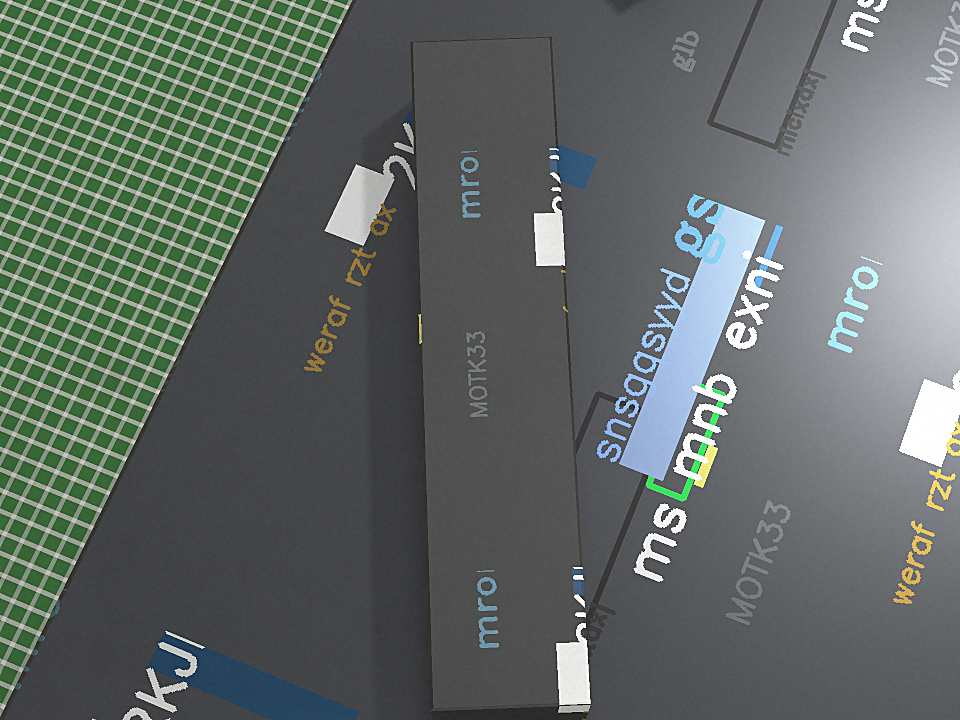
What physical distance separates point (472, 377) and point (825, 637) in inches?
5.41

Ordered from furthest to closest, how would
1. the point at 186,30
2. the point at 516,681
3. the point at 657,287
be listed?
the point at 186,30, the point at 657,287, the point at 516,681

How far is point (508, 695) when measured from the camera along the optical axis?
1.793 feet

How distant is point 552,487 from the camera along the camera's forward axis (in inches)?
22.32

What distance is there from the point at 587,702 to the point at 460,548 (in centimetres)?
5.8

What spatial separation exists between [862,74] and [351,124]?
177 mm

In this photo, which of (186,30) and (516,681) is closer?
(516,681)

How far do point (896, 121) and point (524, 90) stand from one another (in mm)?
135

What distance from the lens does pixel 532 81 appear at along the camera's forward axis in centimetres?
61.1

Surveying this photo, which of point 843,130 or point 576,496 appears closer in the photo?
point 576,496

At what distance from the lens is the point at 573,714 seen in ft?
1.844

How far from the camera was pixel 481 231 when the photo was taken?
594 millimetres

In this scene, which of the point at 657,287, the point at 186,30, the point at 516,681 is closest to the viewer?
the point at 516,681

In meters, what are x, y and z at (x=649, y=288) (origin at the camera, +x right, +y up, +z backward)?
(0.056, 0.024, -0.632)

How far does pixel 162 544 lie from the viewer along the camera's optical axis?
60.3cm

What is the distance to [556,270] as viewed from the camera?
1.935 feet

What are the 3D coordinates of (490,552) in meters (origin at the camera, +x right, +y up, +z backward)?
(0.003, -0.057, -0.560)

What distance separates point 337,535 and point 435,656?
7.0 centimetres

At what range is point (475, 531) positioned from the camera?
0.562 metres

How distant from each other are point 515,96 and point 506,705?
0.638 feet

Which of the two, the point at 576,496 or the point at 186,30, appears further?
the point at 186,30

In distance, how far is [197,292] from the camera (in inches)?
57.39

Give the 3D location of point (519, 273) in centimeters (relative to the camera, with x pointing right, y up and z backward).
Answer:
(1.2, 2.7, -58.9)
